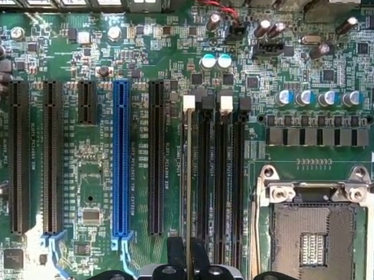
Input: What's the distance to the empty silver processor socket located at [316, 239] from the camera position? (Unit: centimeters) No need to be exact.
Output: 20 centimeters
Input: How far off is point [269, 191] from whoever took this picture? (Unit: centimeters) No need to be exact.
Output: 19 centimeters
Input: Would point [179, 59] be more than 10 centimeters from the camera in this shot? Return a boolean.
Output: true
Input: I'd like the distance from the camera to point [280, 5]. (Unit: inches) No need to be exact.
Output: 8 inches
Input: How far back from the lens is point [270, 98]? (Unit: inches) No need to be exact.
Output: 8 inches
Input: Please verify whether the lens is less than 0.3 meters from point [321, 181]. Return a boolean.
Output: true
